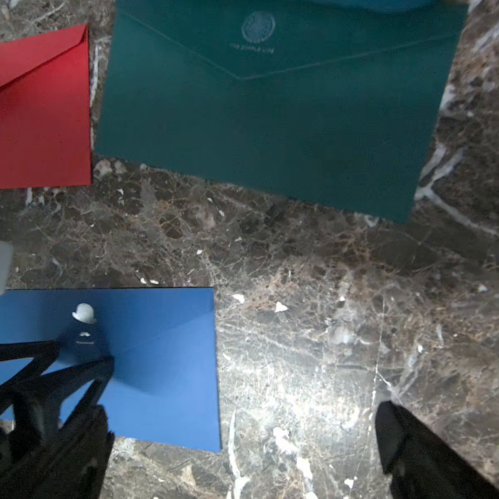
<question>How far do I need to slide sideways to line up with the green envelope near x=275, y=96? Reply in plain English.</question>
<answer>The side-to-side move that centers the gripper on the green envelope near x=275, y=96 is 2 centimeters to the right.</answer>
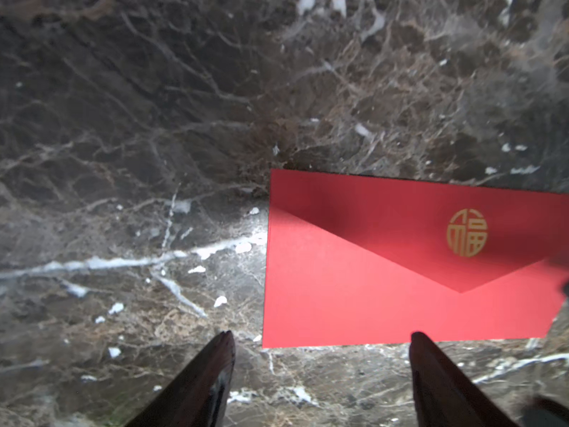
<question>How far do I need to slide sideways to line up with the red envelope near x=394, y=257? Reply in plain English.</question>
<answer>The side-to-side move that centers the gripper on the red envelope near x=394, y=257 is 5 centimeters to the right.</answer>
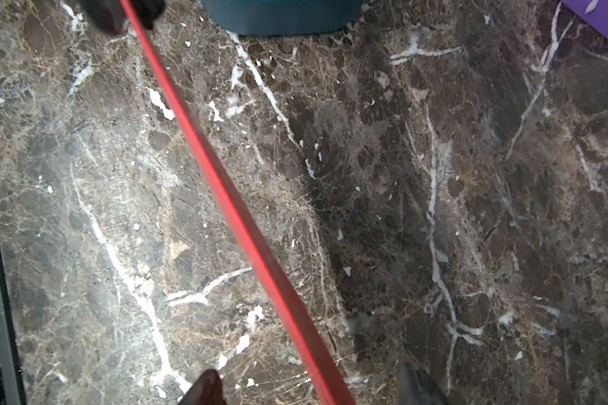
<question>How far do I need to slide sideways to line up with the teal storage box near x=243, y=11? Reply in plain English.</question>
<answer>The side-to-side move that centers the gripper on the teal storage box near x=243, y=11 is 5 centimeters to the left.</answer>
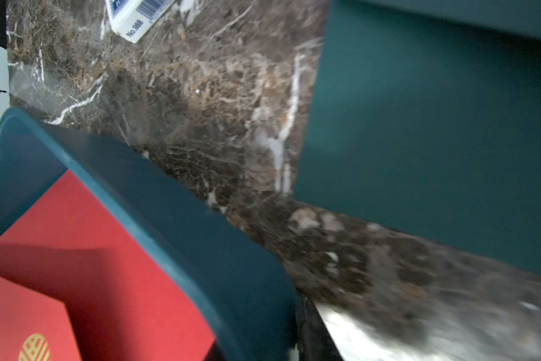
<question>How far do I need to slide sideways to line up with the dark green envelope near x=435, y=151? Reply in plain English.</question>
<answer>The side-to-side move that centers the gripper on the dark green envelope near x=435, y=151 is 7 centimeters to the right.</answer>
